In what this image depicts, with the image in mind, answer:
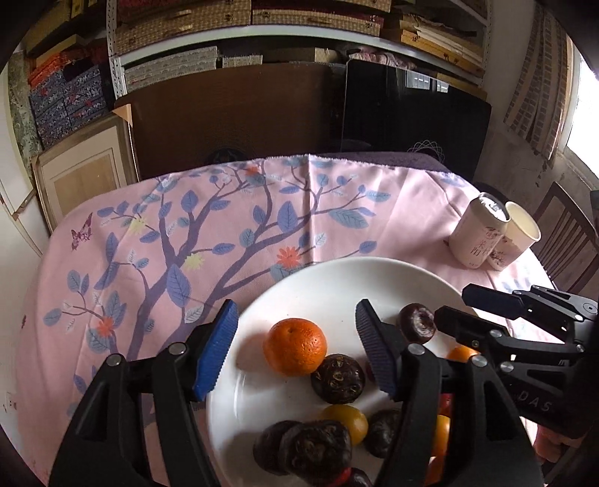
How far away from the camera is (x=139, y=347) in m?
0.17

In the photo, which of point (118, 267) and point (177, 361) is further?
point (118, 267)

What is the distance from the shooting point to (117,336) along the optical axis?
0.567ft

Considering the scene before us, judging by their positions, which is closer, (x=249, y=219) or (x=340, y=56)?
(x=249, y=219)

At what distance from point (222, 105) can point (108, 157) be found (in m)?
0.52

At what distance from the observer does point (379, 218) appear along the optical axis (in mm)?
301

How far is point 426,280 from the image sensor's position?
20.3cm

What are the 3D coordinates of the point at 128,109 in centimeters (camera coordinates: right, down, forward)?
(-64.7, -53.1, 59.4)

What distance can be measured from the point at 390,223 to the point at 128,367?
315mm

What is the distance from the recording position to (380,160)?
42.3 centimetres

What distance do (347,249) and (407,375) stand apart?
0.20 m

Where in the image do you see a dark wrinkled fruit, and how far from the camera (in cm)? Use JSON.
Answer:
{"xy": [338, 378], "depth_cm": 14.5}

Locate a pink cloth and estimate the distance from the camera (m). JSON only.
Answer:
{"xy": [157, 239], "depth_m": 0.258}

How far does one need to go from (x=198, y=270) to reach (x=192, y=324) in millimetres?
64

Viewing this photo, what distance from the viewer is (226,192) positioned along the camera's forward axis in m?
0.32

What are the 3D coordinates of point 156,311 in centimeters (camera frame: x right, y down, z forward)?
(-14.2, 6.5, 19.6)

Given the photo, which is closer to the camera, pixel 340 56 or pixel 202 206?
pixel 202 206

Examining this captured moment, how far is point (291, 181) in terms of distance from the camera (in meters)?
0.34

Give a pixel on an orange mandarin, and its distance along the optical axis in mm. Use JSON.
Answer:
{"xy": [294, 346], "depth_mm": 146}

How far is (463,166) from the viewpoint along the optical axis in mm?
1034
